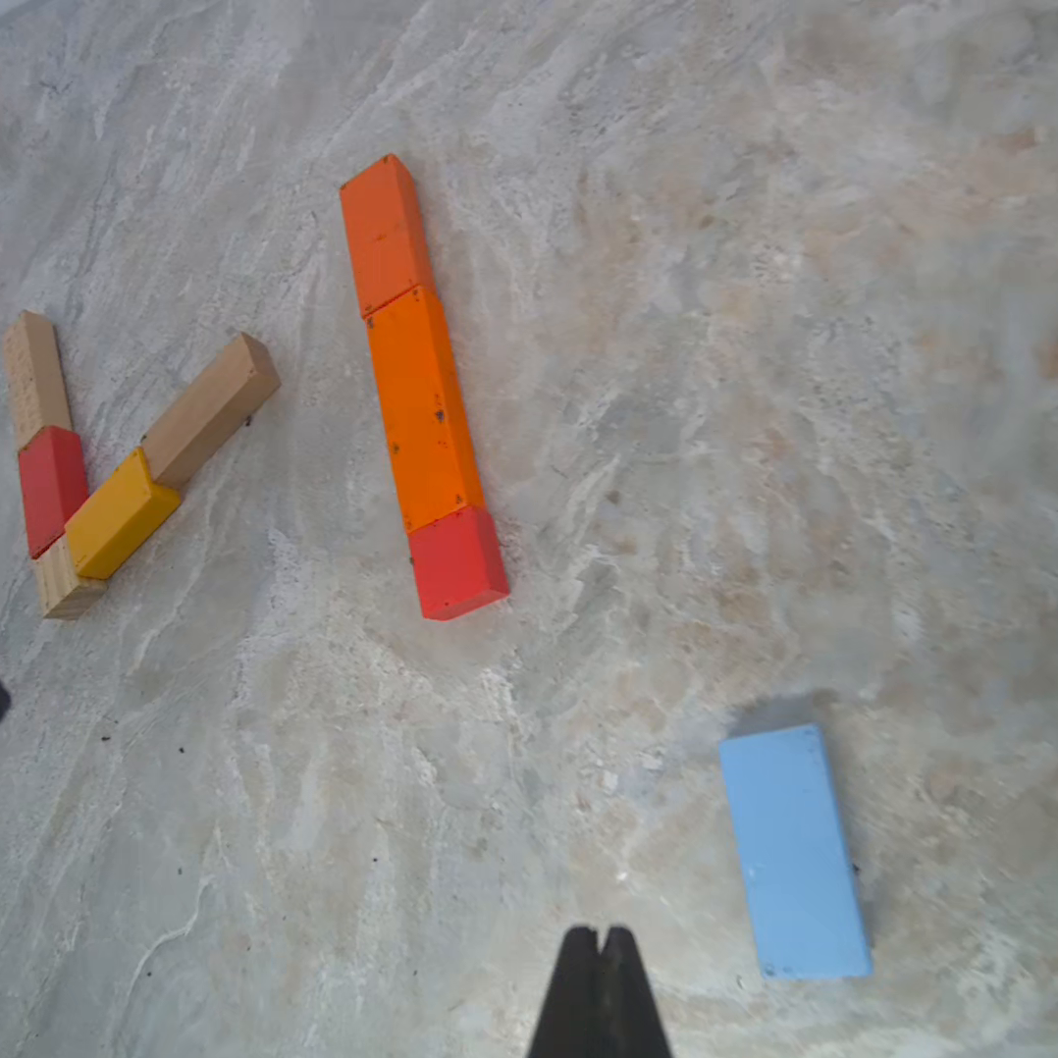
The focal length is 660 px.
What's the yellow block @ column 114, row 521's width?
~0.033 m
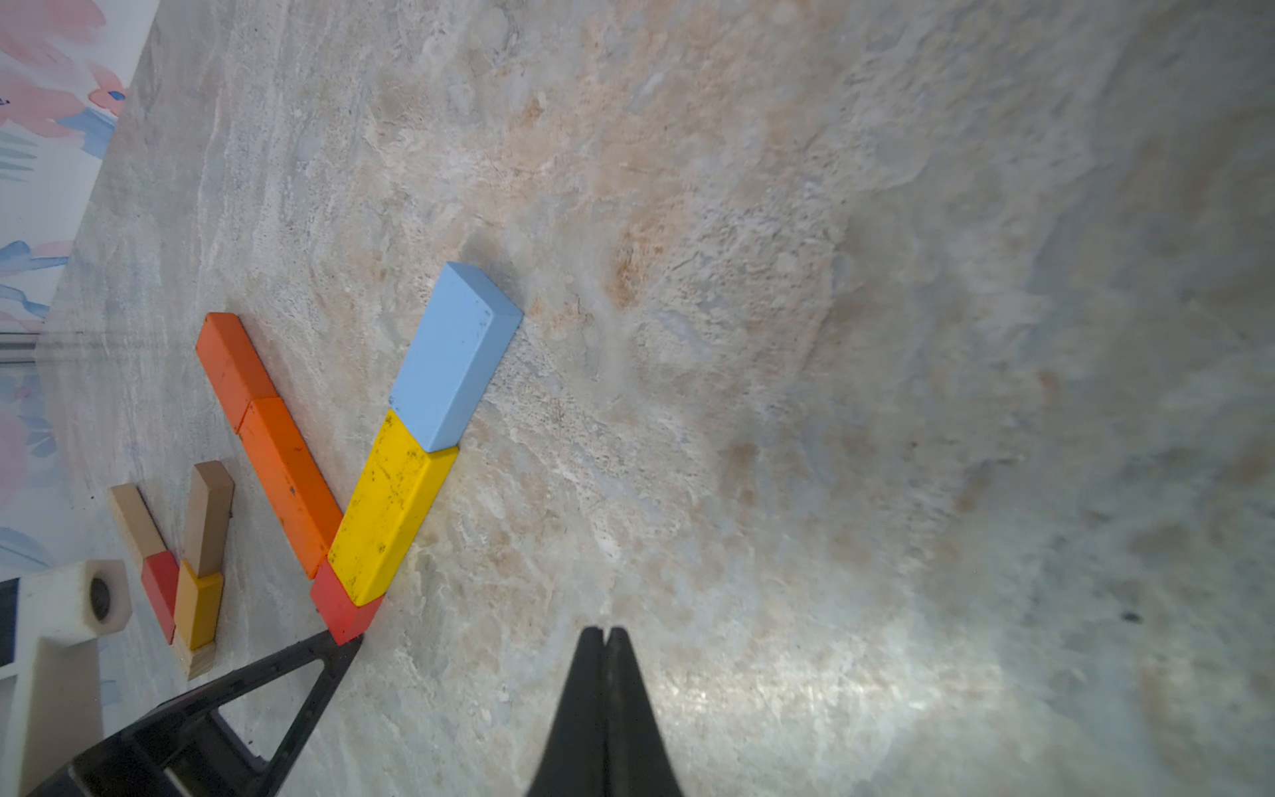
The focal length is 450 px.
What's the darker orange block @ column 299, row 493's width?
~0.030 m
